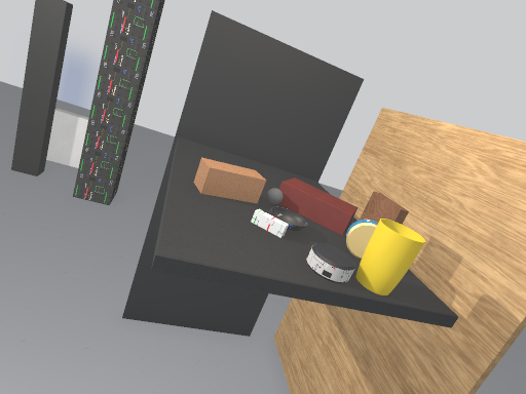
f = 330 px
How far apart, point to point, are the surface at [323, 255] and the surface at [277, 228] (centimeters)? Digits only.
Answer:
13
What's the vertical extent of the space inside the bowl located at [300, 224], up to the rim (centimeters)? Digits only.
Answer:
2
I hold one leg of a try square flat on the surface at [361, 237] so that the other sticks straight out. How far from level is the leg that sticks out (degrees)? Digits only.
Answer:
0
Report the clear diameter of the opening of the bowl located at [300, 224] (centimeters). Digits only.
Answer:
9
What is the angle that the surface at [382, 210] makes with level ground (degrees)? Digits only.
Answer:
90
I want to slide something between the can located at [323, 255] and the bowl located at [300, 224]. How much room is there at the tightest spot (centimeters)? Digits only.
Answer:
7
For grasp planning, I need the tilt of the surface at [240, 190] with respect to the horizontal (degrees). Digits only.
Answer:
90
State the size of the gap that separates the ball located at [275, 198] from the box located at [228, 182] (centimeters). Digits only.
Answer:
3
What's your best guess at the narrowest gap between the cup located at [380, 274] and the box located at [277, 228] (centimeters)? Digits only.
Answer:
16
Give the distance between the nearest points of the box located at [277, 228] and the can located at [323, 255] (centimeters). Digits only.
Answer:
7
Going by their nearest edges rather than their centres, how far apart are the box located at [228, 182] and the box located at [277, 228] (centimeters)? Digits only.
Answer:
10
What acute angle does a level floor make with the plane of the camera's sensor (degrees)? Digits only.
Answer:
73
